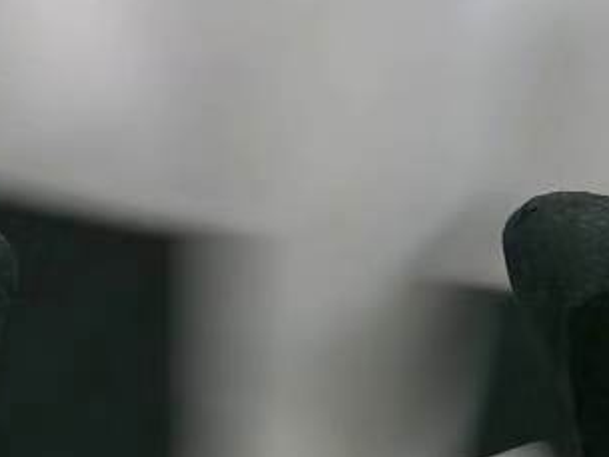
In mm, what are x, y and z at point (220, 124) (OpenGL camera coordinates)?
(-80, 97, -773)

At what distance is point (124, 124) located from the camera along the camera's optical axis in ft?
2.588

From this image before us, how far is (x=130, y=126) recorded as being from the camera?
0.788m

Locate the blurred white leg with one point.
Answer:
[324,70]

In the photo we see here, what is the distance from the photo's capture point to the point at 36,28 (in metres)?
0.760

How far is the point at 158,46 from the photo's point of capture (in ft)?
2.464

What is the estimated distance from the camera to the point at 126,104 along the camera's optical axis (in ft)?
2.559

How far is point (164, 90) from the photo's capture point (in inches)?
30.25

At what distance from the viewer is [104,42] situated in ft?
2.481

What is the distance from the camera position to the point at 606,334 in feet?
0.273
